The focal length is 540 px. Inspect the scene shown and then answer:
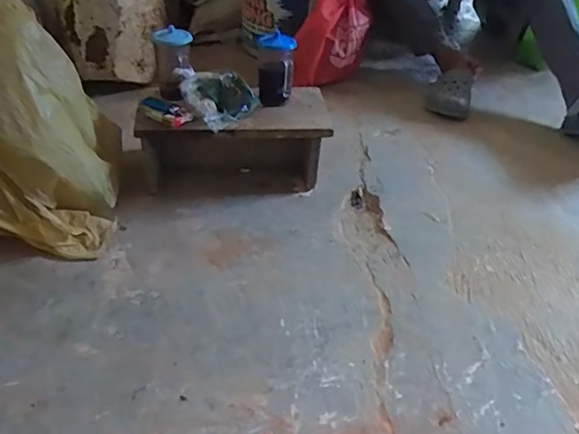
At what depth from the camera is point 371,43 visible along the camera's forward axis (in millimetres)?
1579

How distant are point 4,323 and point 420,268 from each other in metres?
0.689

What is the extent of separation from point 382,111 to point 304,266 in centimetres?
59.3

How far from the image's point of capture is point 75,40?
136.5cm

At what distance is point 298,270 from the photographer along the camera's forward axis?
3.075ft

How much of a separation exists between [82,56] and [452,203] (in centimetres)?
97.8

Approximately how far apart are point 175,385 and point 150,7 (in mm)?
1046

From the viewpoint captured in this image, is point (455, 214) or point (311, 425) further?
point (455, 214)

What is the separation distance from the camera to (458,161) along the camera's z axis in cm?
122.1

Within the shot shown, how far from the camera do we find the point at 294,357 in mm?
802

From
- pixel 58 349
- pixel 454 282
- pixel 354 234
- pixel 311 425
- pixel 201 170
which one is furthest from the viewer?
pixel 201 170

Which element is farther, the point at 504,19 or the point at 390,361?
the point at 504,19

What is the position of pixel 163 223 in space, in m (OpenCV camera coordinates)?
(-0.241, 0.013, 1.035)

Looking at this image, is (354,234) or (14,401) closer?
(14,401)

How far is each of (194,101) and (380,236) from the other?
44.0 centimetres

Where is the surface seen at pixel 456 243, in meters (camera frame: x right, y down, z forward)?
(0.313, 0.048, 1.019)

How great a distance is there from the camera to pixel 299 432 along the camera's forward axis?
71.9 cm

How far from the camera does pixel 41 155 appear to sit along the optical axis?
910 millimetres

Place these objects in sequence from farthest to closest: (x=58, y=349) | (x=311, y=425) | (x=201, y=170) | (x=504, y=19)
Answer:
(x=504, y=19) > (x=201, y=170) > (x=58, y=349) > (x=311, y=425)

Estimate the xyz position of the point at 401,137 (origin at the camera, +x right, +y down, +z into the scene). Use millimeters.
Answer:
(270, -191, 1303)

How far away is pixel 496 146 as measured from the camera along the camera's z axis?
4.185ft

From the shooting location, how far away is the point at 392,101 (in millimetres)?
1416

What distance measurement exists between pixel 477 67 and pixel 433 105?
6.80 inches
